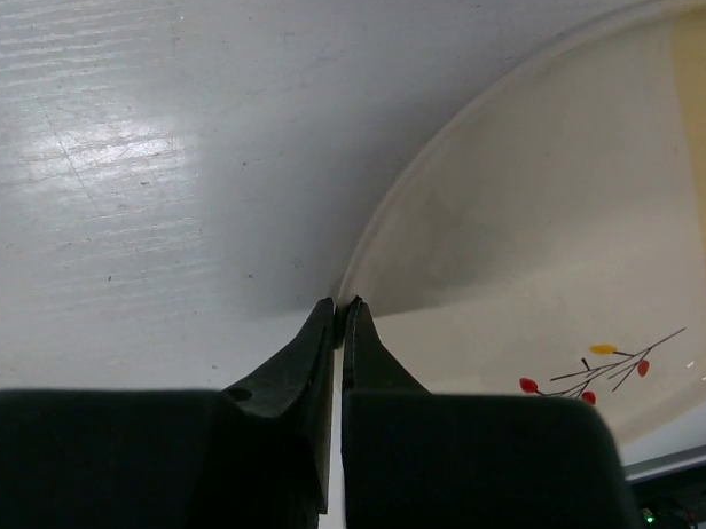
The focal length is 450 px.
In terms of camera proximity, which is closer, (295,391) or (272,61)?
(295,391)

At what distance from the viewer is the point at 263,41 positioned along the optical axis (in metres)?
0.107

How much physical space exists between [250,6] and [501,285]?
118 mm

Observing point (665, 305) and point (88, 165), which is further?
point (665, 305)

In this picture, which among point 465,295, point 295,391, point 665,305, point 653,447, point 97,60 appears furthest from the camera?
point 653,447

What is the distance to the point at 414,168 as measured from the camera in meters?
0.133

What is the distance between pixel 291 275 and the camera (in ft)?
0.483

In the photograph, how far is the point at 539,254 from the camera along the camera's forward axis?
0.511 ft

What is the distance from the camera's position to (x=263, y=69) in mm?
111

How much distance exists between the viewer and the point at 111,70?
10.5 cm

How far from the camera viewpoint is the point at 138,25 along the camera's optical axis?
0.330 feet

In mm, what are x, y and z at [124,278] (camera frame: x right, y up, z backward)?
(-69, -4, -136)

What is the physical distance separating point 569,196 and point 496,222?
0.082 feet

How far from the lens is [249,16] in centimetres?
10.4

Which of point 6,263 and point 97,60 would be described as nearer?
point 97,60

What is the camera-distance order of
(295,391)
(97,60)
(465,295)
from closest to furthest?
1. (295,391)
2. (97,60)
3. (465,295)

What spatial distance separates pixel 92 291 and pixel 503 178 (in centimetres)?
13.0

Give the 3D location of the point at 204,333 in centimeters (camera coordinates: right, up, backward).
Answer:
(-5.0, -2.4, -15.4)

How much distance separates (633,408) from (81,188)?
0.253 m

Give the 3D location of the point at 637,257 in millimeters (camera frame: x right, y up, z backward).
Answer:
(106, 3, -164)

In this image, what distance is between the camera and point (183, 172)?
0.121m

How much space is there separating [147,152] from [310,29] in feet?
0.171

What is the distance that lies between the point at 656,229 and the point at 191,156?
0.157 m
